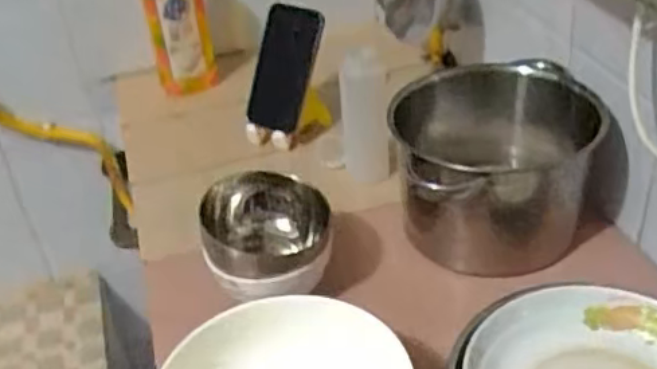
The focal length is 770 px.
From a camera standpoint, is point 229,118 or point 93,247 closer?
point 229,118

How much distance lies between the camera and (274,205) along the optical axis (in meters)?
0.701

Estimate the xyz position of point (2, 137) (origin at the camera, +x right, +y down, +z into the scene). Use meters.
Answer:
(-0.470, -0.067, 1.095)

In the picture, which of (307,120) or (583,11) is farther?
(307,120)

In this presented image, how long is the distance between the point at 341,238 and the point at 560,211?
0.217m

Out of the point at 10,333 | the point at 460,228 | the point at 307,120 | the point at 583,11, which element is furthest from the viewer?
the point at 10,333

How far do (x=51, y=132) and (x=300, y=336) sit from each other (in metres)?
0.676

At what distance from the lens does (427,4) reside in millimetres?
890

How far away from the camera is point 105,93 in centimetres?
108.6

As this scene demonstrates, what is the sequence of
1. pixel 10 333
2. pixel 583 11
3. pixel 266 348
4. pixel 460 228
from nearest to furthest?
pixel 266 348, pixel 460 228, pixel 583 11, pixel 10 333

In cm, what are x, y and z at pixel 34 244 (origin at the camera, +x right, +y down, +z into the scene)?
(-48.0, 9.9, 123.7)

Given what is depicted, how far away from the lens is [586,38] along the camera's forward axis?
0.736 meters

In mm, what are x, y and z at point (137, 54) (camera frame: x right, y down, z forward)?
(-259, -176, 1038)

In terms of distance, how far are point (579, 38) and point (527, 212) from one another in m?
0.186

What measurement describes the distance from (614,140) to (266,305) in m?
0.364

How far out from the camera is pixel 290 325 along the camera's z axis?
597mm

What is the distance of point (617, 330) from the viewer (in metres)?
0.627

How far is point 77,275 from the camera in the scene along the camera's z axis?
1.298m

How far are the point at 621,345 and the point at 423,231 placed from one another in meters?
0.189

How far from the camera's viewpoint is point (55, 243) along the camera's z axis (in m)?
1.249

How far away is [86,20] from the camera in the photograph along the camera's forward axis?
1018 mm

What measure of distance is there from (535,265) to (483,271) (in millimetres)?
49

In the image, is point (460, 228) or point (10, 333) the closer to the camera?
point (460, 228)
